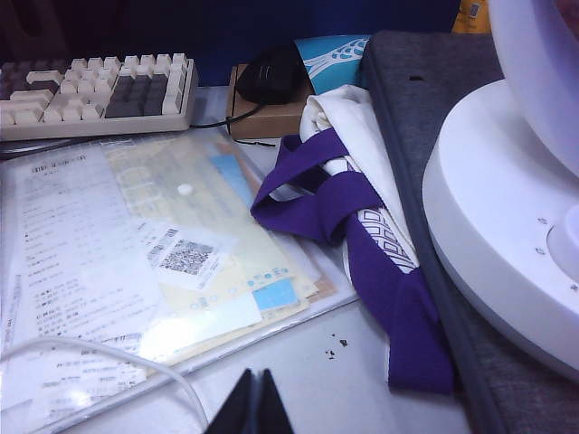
**Cropping steadily from the right border, which object starts losing pixels first: the purple strap near [362, 235] or the plastic doc sleeve near [137, 254]?**
the purple strap

**If a bug swapped left and right in a detector, which object would it wrongly call the left one, the plastic doc sleeve near [137, 254] or the purple strap near [362, 235]?**
the purple strap

